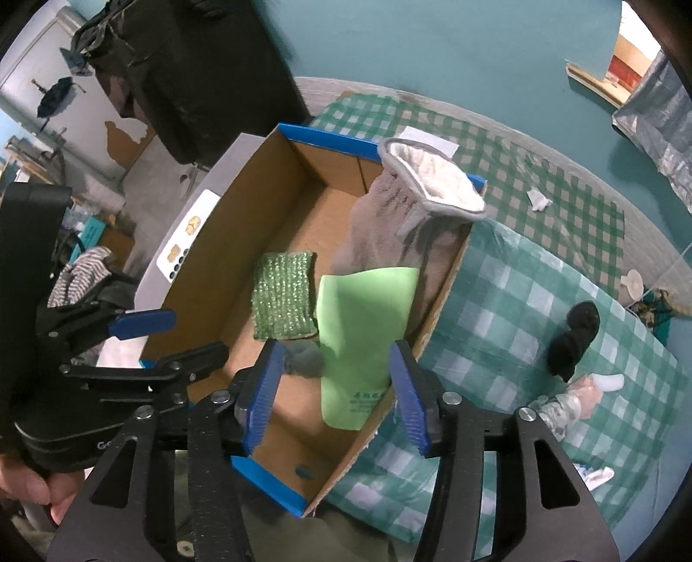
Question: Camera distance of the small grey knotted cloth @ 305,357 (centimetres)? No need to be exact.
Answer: 27

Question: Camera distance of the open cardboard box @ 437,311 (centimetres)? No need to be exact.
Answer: 17

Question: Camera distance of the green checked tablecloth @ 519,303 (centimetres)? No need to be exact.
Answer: 25

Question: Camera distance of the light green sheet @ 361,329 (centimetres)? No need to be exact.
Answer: 25

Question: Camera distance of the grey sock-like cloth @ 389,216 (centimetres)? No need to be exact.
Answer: 18

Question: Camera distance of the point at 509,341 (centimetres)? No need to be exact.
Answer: 24

